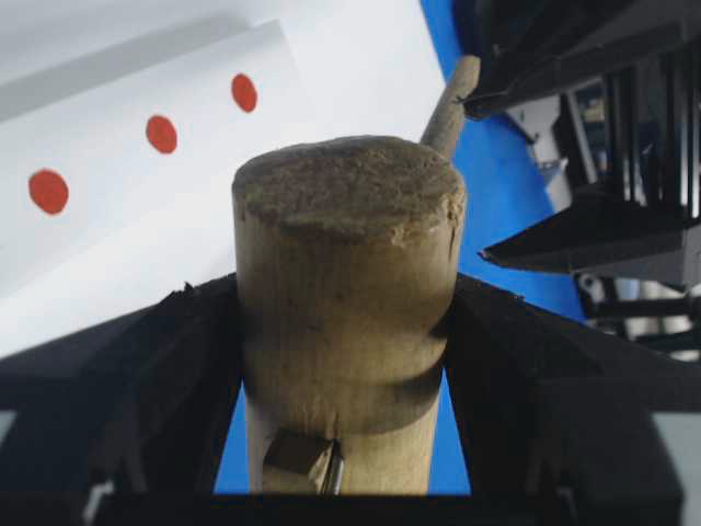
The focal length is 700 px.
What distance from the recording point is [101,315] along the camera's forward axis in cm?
30.8

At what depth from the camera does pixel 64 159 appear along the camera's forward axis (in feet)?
0.912

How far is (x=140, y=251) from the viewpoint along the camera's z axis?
32.9 centimetres

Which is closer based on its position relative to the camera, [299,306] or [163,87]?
[299,306]

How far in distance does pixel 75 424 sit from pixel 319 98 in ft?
1.294

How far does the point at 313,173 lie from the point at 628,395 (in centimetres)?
6.3

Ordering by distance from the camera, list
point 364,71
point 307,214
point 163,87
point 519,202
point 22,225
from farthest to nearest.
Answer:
1. point 519,202
2. point 364,71
3. point 163,87
4. point 22,225
5. point 307,214

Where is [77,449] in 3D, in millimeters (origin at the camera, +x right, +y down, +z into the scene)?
(-34, 25, 90)

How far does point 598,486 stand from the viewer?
3.34 inches

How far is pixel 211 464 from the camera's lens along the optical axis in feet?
0.421

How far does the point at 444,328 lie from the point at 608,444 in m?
0.045

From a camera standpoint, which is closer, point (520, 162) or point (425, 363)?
point (425, 363)

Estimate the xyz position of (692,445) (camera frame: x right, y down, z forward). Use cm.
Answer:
(4.5, 2.4, 8.8)

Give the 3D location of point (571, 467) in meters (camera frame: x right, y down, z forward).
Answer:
(0.029, 0.026, 0.087)

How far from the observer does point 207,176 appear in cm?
34.4

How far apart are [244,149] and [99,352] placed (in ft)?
0.904

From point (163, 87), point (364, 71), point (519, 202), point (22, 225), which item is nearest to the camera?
point (22, 225)

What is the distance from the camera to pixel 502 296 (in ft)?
0.441

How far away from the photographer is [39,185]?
26.8cm

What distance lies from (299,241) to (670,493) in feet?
0.198

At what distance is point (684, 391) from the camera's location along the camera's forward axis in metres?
0.090

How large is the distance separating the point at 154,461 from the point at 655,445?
0.080 m

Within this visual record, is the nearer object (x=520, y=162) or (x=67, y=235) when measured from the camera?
(x=67, y=235)
